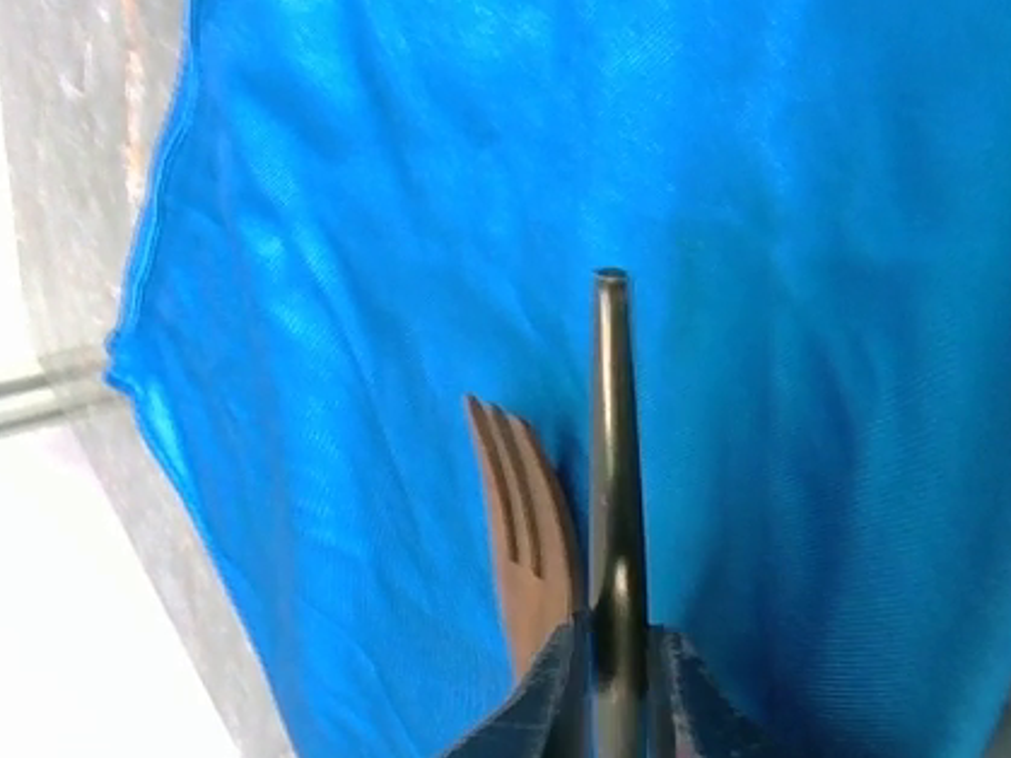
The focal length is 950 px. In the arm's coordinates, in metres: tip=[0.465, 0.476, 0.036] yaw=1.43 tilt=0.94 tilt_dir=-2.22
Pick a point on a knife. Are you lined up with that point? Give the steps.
Knife: at (609, 421)
Where the gripper would land, going straight down: (620, 650)
Error right in the picture ≈ 0.004 m
Error up in the picture ≈ 0.040 m
Picture right, in the arm's axes = (cos(yaw), sin(yaw)) = (cos(1.43), sin(1.43)) = (0.140, 0.990)
Picture up, in the arm's axes = (-sin(yaw), cos(yaw)) = (-0.990, 0.140)
Move = error right × picture right + error up × picture up = 0.004 × (0.140, 0.990) + 0.040 × (-0.990, 0.140) = (-0.039, 0.010) m
Target = tip + move = (0.465, 0.476) + (-0.039, 0.010) = (0.426, 0.486) m
Distance to move = √((-0.039)² + 0.010²) = 0.040 m
Lined up (within 0.02 m)? 0.040 ≥ 0.02, so no
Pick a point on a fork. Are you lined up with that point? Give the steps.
Fork: at (512, 520)
Where the gripper would land, going straight down: (620, 650)
Error right in the picture ≈ -0.034 m
Error up in the picture ≈ 0.008 m
Picture right, in the arm's axes = (cos(yaw), sin(yaw)) = (cos(1.43), sin(1.43)) = (0.140, 0.990)
Picture up, in the arm's axes = (-sin(yaw), cos(yaw)) = (-0.990, 0.140)
Move = error right × picture right + error up × picture up = -0.034 × (0.140, 0.990) + 0.008 × (-0.990, 0.140) = (-0.013, -0.033) m
Target = tip + move = (0.465, 0.476) + (-0.013, -0.033) = (0.452, 0.443) m
Distance to move = √((-0.013)² + (-0.033)²) = 0.035 m
Lined up (within 0.02 m)? 0.035 ≥ 0.02, so no
